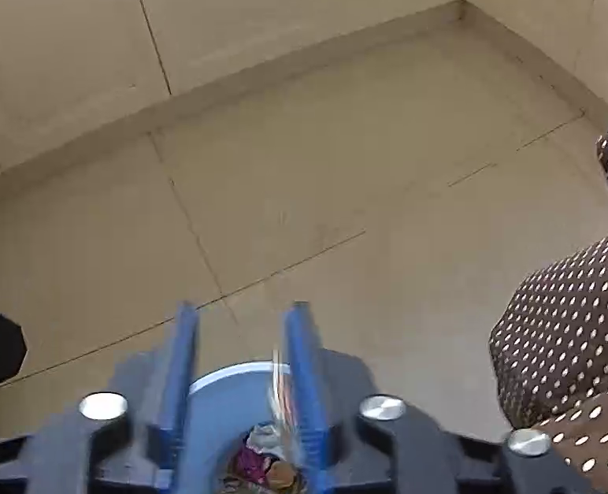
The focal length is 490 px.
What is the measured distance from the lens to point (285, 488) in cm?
60.2

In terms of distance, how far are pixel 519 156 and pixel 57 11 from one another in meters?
0.981

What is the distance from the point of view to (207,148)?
1.032 m

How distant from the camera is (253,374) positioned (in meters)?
0.497

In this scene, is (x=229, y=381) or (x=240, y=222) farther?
(x=240, y=222)

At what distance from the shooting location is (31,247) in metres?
0.906

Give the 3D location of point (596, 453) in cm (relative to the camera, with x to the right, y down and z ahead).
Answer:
(9.7, 6.9, 12.8)

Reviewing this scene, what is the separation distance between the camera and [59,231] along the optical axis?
0.925 metres

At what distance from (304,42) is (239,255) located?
0.549m

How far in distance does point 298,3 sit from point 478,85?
484 millimetres

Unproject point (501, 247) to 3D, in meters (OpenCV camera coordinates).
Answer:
(0.367, 0.008, 0.854)

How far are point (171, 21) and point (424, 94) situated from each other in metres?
0.605

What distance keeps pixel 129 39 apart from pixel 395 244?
0.652 metres

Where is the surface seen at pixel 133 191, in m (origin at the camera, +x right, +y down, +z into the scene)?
(-0.358, -0.115, 0.977)

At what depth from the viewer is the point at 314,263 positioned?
33.87 inches

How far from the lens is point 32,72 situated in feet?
2.634

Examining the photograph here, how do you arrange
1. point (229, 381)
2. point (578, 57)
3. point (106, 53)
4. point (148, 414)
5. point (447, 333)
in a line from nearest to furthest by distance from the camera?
point (148, 414), point (229, 381), point (447, 333), point (106, 53), point (578, 57)

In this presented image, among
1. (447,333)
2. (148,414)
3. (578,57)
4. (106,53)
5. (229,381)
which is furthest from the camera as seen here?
(578,57)

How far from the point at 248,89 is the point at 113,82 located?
0.329 metres

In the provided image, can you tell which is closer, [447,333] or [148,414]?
[148,414]

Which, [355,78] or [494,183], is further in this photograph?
[355,78]

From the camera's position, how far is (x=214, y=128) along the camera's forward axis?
3.500ft

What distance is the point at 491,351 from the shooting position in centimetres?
38.3
